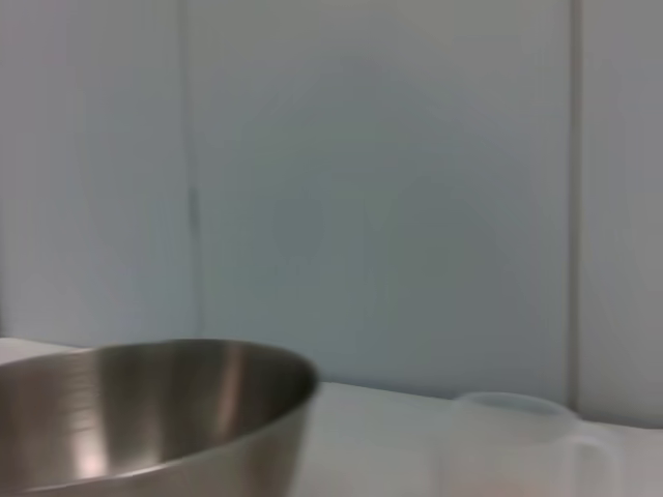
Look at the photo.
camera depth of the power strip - Not in frame.
the point at (x=634, y=405) distance from the cup seen at (x=519, y=439) - 10 centimeters.
estimated 3D distance, the point at (x=36, y=208) to the point at (x=441, y=413) - 62 centimeters.
